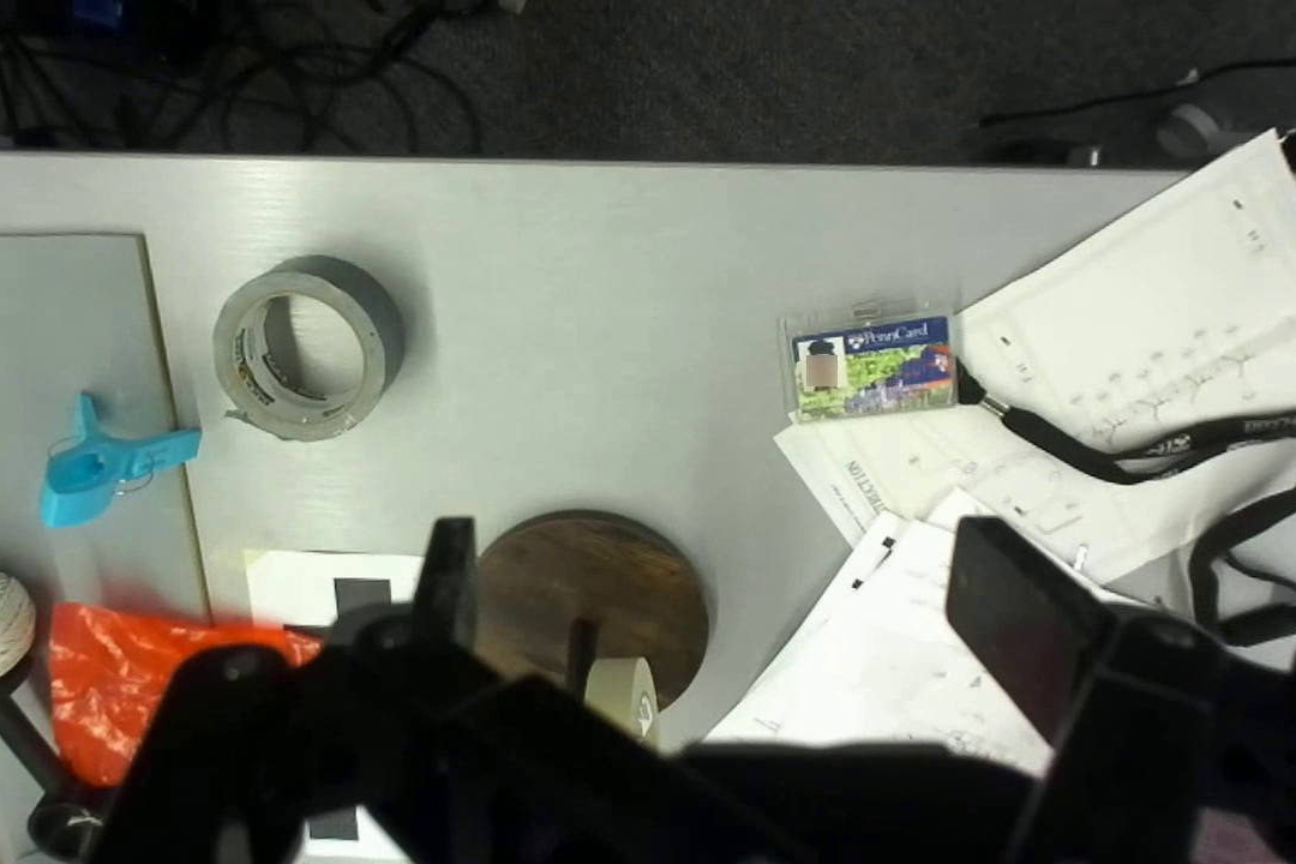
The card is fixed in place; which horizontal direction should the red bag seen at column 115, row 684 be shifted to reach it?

Right.

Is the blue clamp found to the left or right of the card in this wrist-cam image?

Left.

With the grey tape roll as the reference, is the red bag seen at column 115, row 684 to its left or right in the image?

Left.

